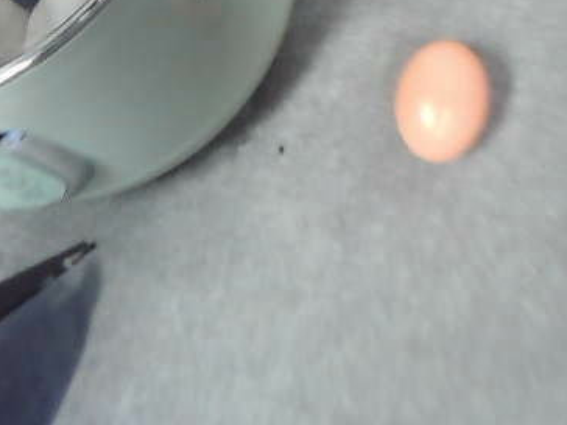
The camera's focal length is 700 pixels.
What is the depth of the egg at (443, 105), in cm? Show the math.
True size ~ 5.7 cm
Edges: (443, 41), (443, 162)
Size in the image = 162 - 41 = 121 px
Distance = focal length * true size / size in the image = 700 * 5.7 / 121 = 33.0 cm
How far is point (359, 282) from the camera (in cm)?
33.4
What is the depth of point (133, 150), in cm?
32.4
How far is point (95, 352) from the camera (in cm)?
35.8
